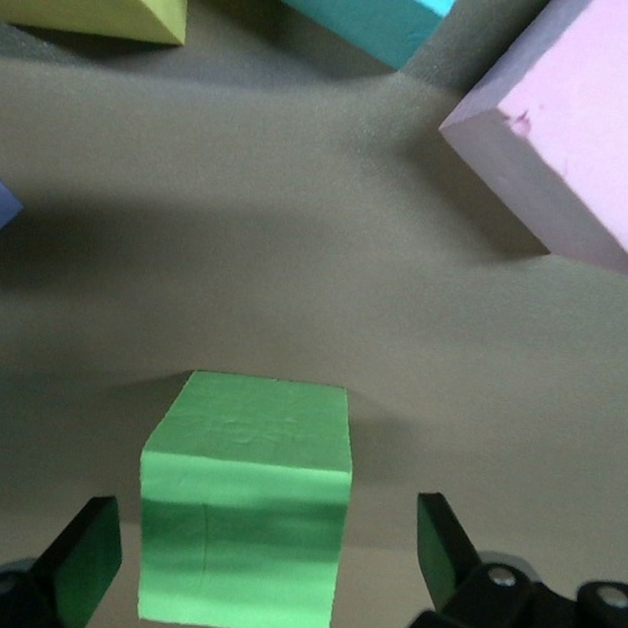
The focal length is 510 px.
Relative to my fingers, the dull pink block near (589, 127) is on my right.
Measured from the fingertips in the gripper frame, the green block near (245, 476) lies 5 millimeters to the left, 18 millimeters up and 21 millimeters back.
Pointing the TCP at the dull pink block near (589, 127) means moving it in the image up.
